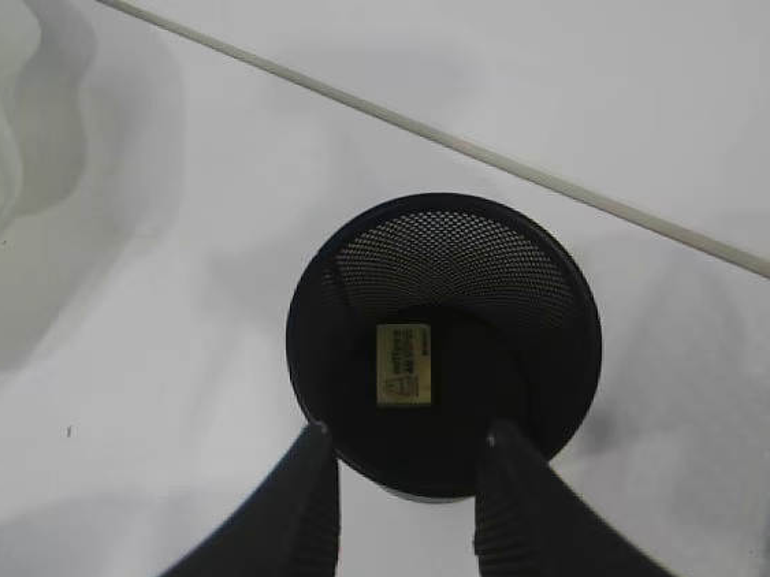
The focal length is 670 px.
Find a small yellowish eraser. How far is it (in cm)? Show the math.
Position in the image: (405, 364)
Edge pixels: (403, 324), (403, 406)
Size in pixels = 406 − 324 = 82 px
True size ≈ 3.3 cm
Distance = focal length × true size ÷ size in pixels = 670 × 3.3 ÷ 82 = 27.0 cm
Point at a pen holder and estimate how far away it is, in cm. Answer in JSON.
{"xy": [484, 390], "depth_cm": 26.9}
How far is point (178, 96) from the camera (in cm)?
32.2
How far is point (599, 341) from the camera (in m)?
0.17
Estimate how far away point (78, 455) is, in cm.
27.0
